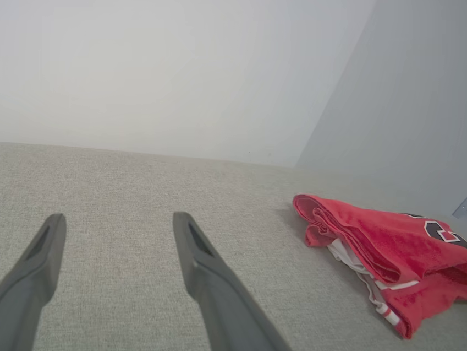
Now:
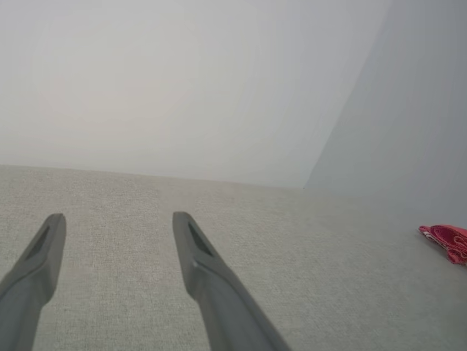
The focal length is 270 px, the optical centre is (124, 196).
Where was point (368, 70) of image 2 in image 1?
[360, 51]
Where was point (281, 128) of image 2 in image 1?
[273, 109]
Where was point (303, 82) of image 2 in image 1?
[296, 62]
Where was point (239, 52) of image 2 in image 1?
[233, 30]
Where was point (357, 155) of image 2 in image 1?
[346, 137]
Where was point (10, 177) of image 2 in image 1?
[4, 152]
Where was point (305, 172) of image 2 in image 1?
[295, 153]
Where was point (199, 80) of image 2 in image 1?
[193, 58]
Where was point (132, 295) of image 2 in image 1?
[125, 258]
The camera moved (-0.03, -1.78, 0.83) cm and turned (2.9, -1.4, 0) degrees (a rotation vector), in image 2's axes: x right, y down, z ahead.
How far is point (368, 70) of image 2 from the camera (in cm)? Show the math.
Same point in image 1: (360, 51)
Lens distortion: too large to triangulate
Estimated depth: about 63.7 cm
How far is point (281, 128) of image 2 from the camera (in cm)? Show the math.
Same point in image 1: (273, 109)
Lens distortion: small
With the camera's turn undone = (273, 109) rotated by (-2.9, 1.4, 0) degrees = (279, 123)
Disparity in y = 123 - 128 = -5 px, too small to triangulate
Estimated depth: about 69.7 cm
